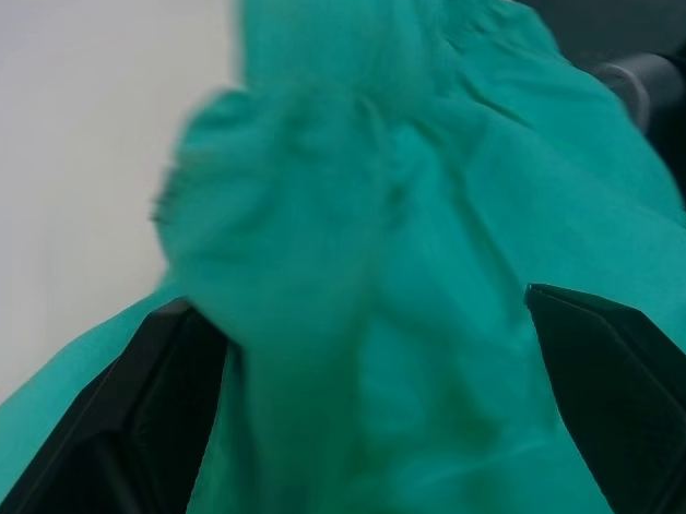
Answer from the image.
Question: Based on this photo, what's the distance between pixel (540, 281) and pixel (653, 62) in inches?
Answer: 12.4 inches

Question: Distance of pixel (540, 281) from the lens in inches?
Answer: 4.7 inches

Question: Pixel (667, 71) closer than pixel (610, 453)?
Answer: no

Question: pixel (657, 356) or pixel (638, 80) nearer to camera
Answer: pixel (657, 356)

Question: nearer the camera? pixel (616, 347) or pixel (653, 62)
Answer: pixel (616, 347)

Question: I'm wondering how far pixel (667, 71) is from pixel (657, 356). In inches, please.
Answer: 14.0 inches

